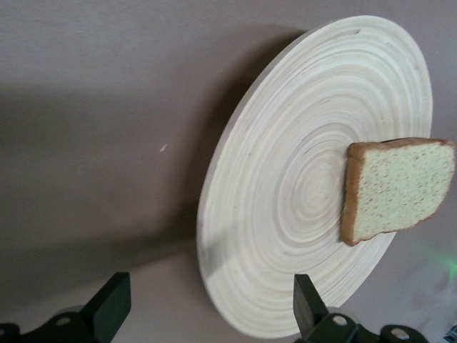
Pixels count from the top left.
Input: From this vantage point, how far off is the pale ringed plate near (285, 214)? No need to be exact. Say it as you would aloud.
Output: Twenty-six centimetres
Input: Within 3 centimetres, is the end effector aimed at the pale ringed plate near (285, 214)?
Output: No
